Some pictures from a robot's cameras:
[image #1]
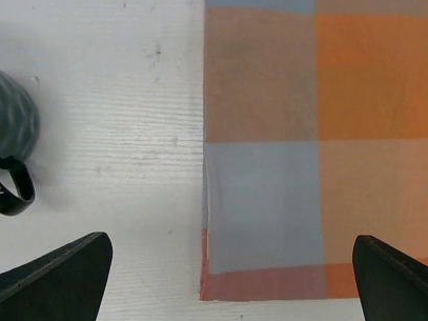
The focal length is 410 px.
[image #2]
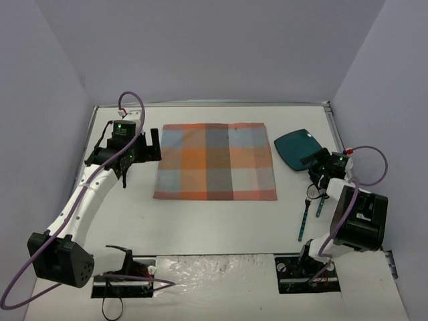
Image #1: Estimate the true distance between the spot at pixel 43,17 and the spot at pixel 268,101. 187mm
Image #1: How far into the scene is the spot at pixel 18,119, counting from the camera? 290mm
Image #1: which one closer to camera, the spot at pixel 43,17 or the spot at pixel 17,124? the spot at pixel 17,124
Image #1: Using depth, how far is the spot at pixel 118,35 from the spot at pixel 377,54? 214mm
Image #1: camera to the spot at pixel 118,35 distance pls 339mm
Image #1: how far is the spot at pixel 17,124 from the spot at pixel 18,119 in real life 4mm
